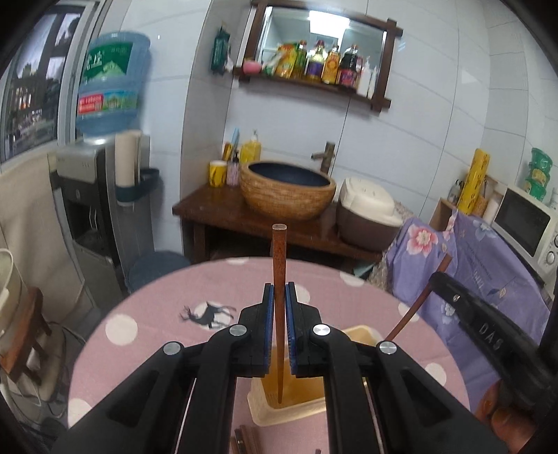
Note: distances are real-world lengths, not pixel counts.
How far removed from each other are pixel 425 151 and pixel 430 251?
0.622 metres

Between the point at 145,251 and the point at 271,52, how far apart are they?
3.748 feet

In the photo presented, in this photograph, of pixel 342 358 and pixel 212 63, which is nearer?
pixel 342 358

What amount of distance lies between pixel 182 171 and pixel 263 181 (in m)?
0.332

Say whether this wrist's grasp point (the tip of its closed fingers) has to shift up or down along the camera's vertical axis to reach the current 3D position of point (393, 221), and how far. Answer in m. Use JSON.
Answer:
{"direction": "up", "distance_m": 0.075}

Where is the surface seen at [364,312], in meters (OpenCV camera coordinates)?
(0.199, 0.183, 0.454)

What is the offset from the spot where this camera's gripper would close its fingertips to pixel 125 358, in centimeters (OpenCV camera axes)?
(-26.0, 17.3, 11.3)

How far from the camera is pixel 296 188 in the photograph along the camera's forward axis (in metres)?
0.678

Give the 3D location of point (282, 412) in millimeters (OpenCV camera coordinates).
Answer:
(2, 162, 146)

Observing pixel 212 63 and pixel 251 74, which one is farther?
pixel 251 74

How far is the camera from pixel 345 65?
27.18 inches

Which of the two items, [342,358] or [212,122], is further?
[212,122]

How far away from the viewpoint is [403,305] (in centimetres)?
48.7

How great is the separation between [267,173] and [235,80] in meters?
0.540

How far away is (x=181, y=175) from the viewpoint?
0.744 meters

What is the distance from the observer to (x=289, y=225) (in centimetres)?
75.1

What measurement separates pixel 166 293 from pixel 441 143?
137.8 centimetres

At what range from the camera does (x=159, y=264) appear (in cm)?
80.2

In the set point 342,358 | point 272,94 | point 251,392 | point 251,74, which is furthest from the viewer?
point 272,94

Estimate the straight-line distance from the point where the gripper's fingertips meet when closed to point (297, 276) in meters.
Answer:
0.407

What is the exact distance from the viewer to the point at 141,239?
0.799m

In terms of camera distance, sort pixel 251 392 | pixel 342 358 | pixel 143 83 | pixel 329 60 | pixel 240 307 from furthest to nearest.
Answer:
pixel 329 60 → pixel 143 83 → pixel 240 307 → pixel 251 392 → pixel 342 358

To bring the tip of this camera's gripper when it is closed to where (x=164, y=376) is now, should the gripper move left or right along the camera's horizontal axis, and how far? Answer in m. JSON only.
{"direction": "left", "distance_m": 0.033}

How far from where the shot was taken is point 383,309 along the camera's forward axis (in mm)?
466

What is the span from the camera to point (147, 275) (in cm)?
73.1

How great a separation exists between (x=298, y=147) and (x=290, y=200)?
455 mm

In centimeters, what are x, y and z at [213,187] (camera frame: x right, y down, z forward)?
(-31.0, -21.9, 95.0)
